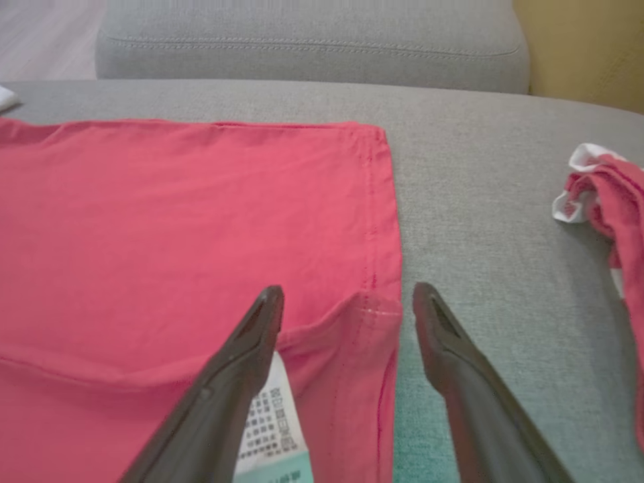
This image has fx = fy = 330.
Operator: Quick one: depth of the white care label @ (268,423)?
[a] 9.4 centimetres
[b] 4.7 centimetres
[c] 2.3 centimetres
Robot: [a] 9.4 centimetres
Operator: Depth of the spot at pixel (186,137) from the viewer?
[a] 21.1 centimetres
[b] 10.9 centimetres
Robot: [a] 21.1 centimetres
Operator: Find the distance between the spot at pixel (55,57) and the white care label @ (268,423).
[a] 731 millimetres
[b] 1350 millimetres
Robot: [b] 1350 millimetres
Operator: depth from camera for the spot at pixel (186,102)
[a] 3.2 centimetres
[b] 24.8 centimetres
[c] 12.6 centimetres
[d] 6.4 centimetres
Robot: [b] 24.8 centimetres
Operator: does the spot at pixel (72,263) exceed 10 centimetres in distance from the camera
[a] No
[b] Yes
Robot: [b] Yes
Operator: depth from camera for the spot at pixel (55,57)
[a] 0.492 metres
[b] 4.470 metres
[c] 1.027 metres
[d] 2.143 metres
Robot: [c] 1.027 metres
